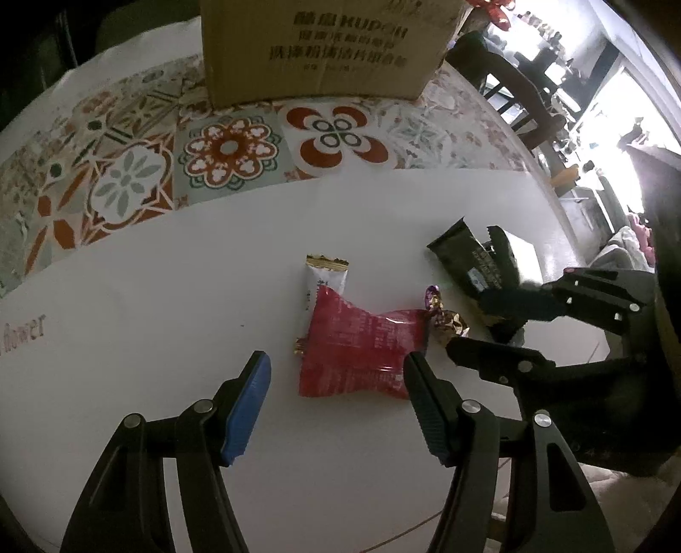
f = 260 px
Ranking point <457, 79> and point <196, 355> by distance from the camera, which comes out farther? point <457, 79>
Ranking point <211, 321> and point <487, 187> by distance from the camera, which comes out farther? point <487, 187>
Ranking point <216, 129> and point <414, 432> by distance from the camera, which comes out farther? point <216, 129>
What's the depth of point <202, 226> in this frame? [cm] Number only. 14.9
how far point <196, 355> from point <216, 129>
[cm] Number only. 17.9
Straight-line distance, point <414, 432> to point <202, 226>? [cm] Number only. 18.8
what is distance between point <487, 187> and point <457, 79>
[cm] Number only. 28.8
